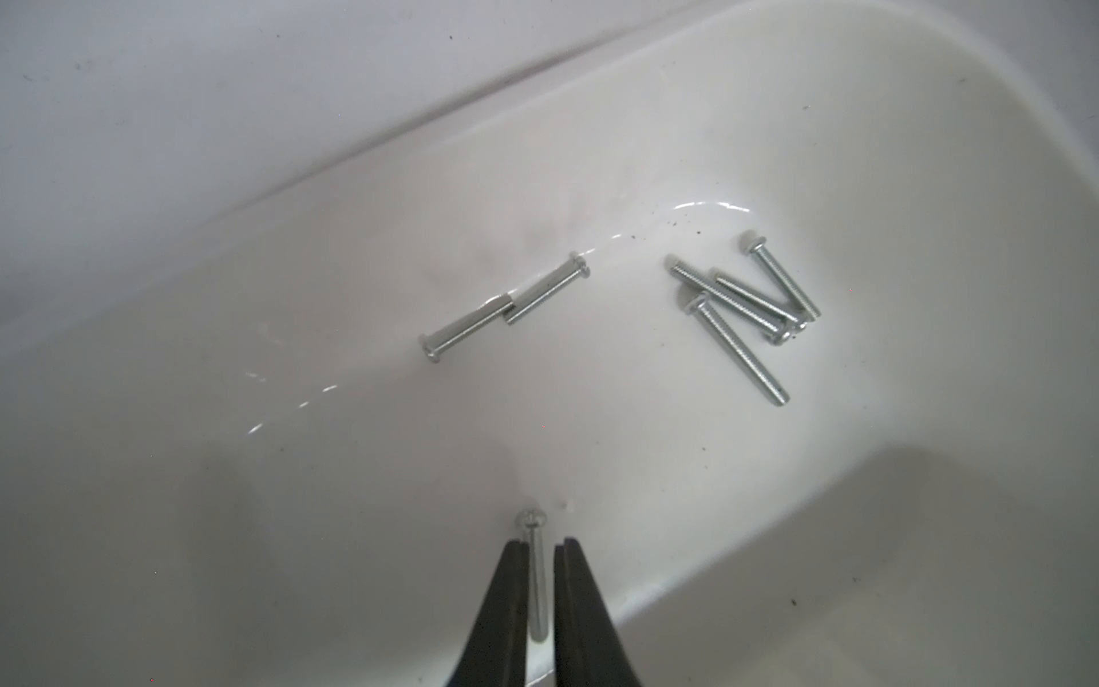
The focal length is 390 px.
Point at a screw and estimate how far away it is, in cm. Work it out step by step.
Location: (700, 306)
Opposite edges: (693, 299), (789, 398)
Size in the image = √((789 - 693)² + (398 - 299)²) = 138 px
True size ≈ 4.4 cm
Distance = focal length · true size / size in the image = 390 · 4.4 / 138 = 12.4 cm
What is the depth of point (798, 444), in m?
0.127
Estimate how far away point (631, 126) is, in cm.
10.3
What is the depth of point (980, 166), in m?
0.087
